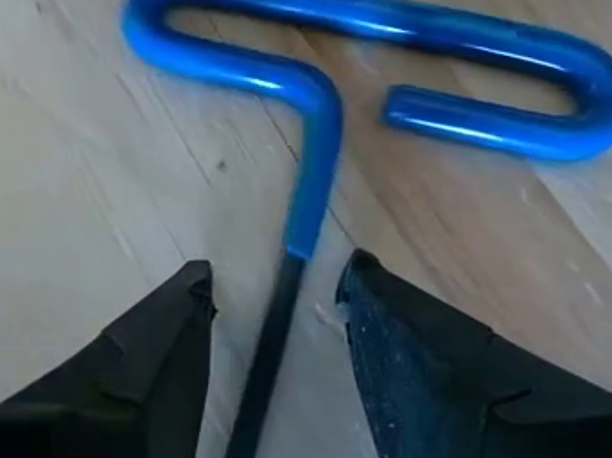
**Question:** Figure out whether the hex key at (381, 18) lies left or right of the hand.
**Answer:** right

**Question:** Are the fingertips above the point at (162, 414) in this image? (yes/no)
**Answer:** yes

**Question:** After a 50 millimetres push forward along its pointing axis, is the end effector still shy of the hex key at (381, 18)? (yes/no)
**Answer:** no

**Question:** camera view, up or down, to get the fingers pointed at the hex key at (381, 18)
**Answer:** up

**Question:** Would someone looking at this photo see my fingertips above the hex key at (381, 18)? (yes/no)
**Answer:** no

